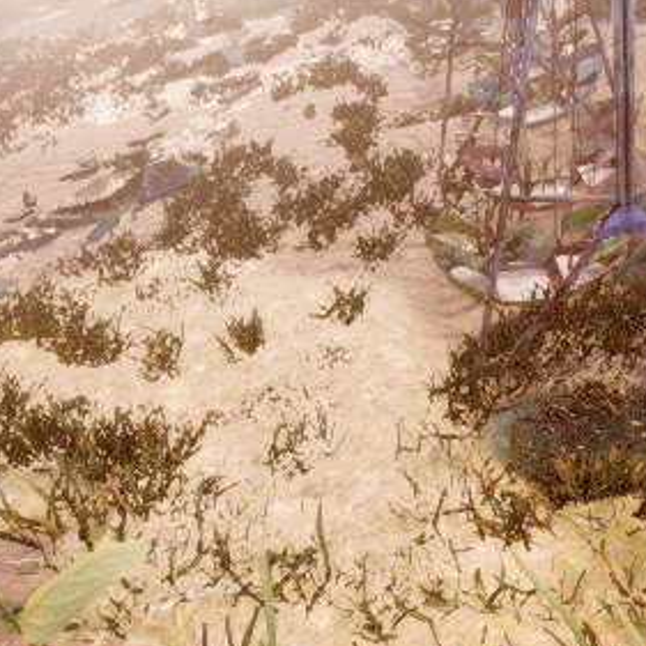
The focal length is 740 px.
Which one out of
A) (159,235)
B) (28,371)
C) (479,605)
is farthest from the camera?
(159,235)

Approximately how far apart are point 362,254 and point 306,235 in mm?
1446

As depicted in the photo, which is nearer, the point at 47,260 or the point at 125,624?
the point at 125,624

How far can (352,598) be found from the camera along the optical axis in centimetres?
601

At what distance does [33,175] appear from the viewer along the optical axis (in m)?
19.3

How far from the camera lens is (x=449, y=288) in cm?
1014

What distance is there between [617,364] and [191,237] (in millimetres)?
8097

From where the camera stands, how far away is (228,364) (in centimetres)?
955

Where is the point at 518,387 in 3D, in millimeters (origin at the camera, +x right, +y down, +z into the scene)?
(1941, 665, 7526)

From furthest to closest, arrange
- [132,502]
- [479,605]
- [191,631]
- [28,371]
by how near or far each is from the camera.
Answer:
[28,371], [132,502], [191,631], [479,605]

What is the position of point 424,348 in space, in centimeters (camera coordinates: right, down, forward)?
(121, 33, 913)

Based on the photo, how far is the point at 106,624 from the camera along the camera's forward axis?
579 centimetres

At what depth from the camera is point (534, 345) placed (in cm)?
781

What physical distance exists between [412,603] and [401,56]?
18657mm

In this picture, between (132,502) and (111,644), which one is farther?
(132,502)

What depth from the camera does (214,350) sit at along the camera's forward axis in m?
9.92

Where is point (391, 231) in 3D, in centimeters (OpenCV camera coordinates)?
(97, -131, 1083)

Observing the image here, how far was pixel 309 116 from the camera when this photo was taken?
1644cm

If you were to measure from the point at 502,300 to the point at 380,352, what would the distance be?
1.66 m

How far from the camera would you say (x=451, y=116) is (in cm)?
1530

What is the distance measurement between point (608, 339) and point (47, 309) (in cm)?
895

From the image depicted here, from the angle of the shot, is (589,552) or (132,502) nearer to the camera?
(589,552)

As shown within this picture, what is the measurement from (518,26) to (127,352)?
7.75m
